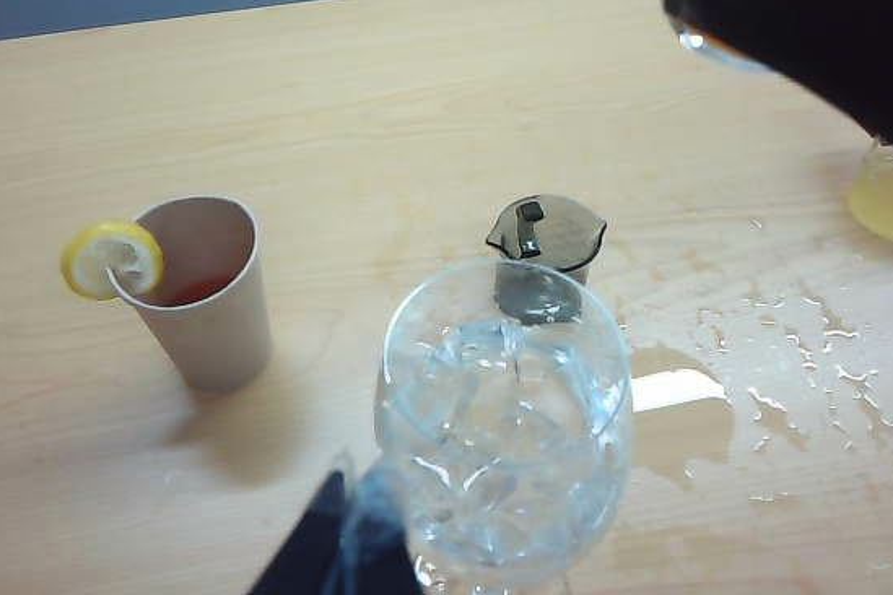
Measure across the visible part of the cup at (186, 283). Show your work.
True size ≈ 10.8 cm
Endpoints: (178, 199), (198, 390)
Apparent size = √((198 − 178)² + (390 − 199)²) = 192 px
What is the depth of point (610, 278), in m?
0.466
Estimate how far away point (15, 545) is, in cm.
36.4
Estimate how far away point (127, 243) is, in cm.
36.5
